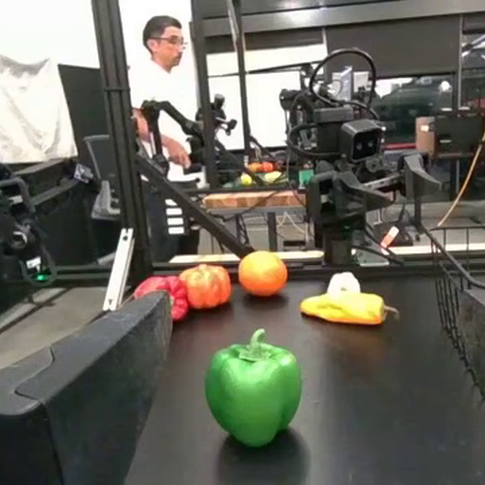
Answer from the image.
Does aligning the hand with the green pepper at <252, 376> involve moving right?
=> no
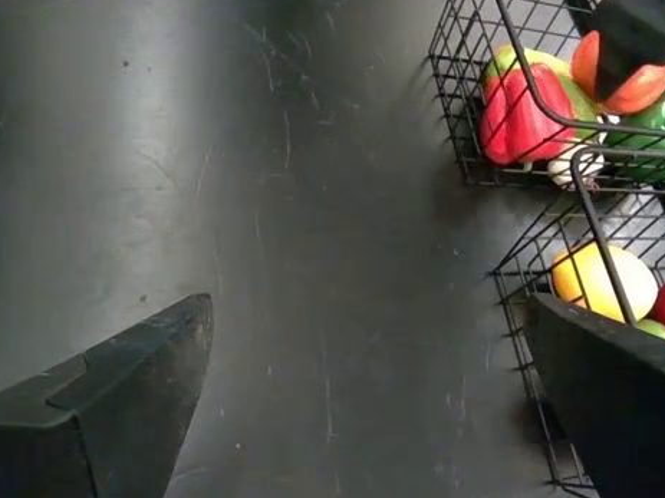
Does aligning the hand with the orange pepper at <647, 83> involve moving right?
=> yes
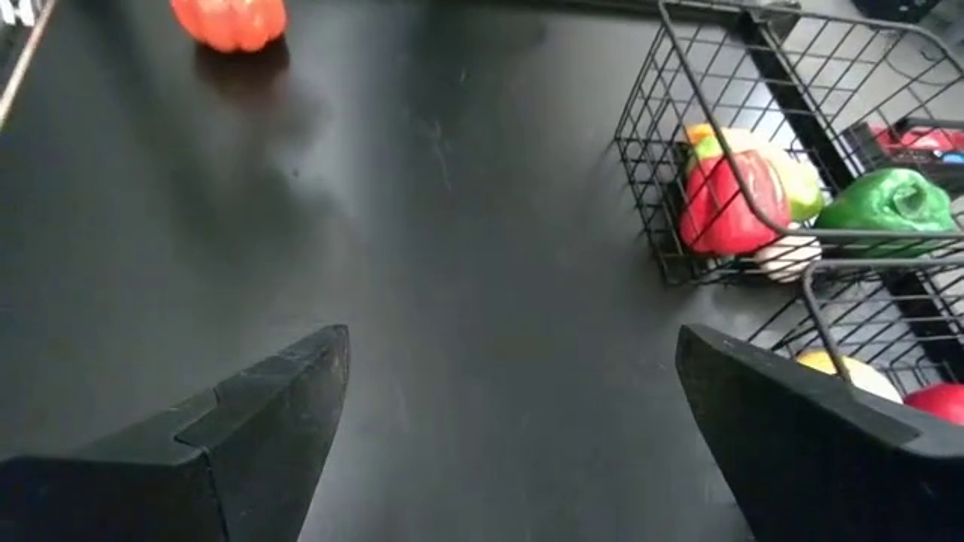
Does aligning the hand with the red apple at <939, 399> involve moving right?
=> yes
